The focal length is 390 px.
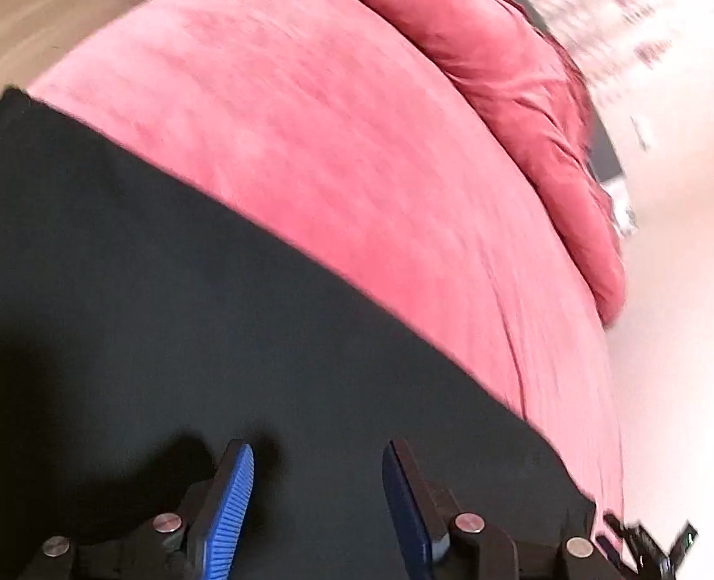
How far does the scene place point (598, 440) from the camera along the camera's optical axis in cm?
76.6

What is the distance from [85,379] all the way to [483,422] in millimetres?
302

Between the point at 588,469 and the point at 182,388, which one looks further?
the point at 588,469

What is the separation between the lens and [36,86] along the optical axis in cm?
17.0

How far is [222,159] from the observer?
24.4 centimetres

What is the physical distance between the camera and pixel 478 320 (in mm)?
402

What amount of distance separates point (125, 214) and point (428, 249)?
28.5 centimetres

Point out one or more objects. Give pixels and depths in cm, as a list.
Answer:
- bed [326,147]: 32.8 cm

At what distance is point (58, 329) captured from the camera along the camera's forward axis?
0.11 metres

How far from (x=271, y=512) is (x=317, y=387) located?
70 mm

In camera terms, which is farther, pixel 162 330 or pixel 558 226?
pixel 558 226

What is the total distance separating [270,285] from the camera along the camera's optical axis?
20.0 centimetres

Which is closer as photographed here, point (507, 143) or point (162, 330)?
point (162, 330)

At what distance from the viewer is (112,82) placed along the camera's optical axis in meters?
0.21

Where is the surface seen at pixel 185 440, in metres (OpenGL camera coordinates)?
(-0.069, -0.059, -0.135)

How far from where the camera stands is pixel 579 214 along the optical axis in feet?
3.58

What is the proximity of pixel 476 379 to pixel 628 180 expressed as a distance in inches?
89.77

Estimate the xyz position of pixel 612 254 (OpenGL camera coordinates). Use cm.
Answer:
(98.4, 17.0, -124.3)
